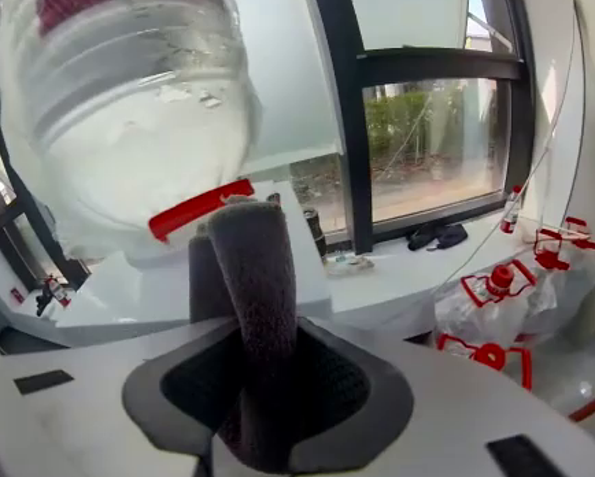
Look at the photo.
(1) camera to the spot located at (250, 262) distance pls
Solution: 3.6 in
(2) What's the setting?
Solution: Indoors, beside a window
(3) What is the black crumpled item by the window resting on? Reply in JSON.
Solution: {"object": "black crumpled item", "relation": "on", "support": "white windowsill"}
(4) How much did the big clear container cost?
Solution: The photo doesn't show what the container cost, so I can't tell.
